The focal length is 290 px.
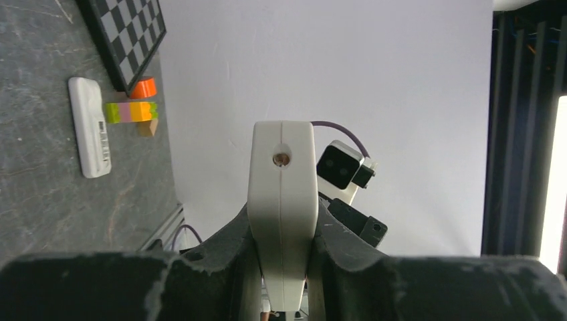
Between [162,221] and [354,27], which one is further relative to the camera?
[354,27]

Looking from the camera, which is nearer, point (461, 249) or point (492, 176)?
point (461, 249)

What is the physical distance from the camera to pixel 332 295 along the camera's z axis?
6.6 centimetres

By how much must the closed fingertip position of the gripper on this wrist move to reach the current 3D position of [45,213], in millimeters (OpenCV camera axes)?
(-265, 39, 166)

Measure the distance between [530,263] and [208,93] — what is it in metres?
0.803

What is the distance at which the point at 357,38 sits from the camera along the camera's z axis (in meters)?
0.783

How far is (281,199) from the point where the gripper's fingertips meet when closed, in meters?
0.068

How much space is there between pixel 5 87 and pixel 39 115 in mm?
45

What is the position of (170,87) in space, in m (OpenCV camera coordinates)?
(-0.309, -0.195, 0.757)

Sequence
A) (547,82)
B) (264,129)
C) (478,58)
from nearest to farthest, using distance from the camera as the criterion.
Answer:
(264,129) → (478,58) → (547,82)

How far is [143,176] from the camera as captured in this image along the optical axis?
22.69 inches

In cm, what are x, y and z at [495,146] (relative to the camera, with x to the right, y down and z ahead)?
(158.6, -11.7, 218.5)

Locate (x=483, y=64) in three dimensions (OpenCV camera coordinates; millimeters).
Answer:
(553, -275, 811)

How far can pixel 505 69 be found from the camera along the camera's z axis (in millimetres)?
2123

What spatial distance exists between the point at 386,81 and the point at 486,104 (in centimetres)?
30.8

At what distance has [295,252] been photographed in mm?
98

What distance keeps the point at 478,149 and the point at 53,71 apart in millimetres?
996

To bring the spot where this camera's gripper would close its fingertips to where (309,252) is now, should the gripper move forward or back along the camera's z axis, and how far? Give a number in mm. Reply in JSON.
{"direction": "back", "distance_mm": 49}

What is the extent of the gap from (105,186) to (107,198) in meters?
0.018

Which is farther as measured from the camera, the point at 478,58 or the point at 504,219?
the point at 504,219

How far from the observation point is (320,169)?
327 mm

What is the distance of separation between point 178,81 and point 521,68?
222.9 cm

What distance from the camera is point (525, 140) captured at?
6.589ft

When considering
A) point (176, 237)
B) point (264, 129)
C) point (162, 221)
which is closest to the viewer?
point (264, 129)

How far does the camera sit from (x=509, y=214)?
2.142 meters

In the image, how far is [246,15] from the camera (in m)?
0.757

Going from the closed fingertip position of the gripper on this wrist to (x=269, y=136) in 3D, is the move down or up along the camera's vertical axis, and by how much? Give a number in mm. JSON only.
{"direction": "up", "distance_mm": 26}
